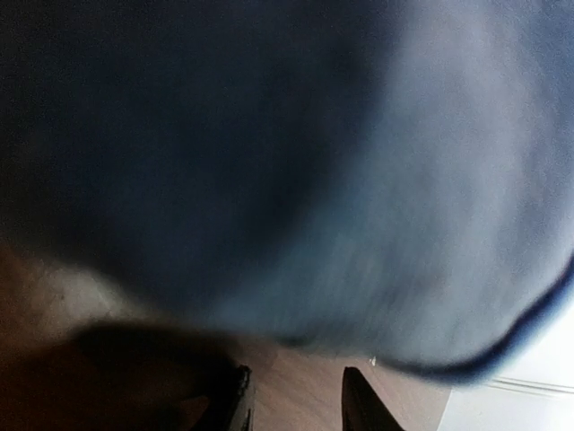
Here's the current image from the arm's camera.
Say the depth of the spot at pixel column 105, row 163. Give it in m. It's 0.055 meters away.
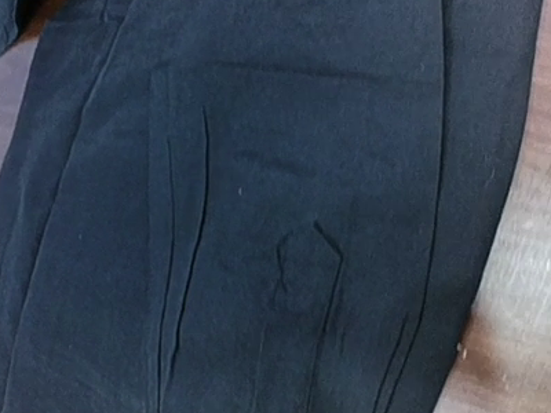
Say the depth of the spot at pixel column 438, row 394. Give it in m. It's 0.173 meters away.
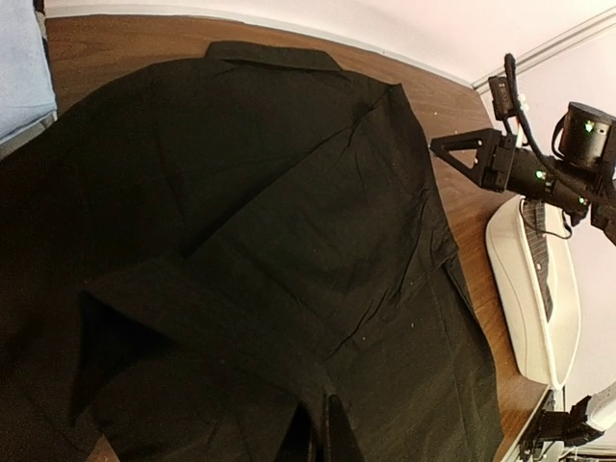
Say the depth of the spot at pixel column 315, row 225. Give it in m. It's 0.288 meters away.
